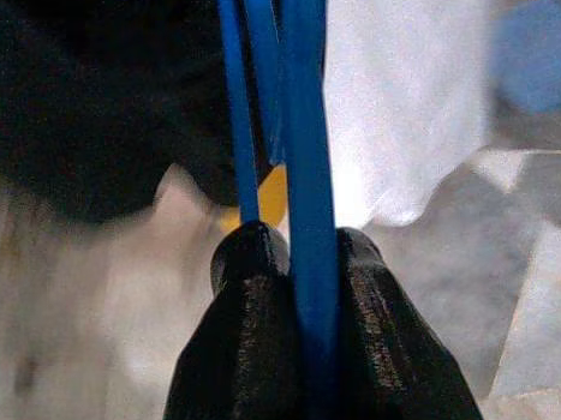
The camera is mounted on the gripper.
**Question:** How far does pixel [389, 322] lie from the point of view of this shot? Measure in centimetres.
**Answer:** 6

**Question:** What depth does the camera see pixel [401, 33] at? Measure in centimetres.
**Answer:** 51

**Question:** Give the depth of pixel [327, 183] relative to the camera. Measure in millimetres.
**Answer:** 75

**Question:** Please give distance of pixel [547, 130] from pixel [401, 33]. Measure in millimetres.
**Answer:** 507

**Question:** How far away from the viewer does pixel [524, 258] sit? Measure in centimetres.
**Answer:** 75

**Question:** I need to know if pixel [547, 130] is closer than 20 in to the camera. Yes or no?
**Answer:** no

